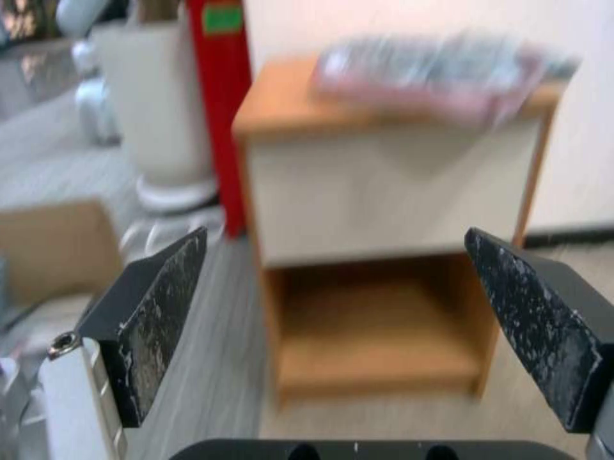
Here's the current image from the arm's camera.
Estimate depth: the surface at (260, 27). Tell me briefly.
The depth of the surface at (260, 27) is 25.5 in.

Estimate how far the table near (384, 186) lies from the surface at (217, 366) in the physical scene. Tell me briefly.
The distance from the surface at (217, 366) to the table near (384, 186) is 19.4 in.

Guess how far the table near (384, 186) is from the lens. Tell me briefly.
The camera is separated from the table near (384, 186) by 15.9 in.

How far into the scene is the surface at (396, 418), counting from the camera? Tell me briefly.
Along the camera's viewing axis, the surface at (396, 418) is 23.0 in out.

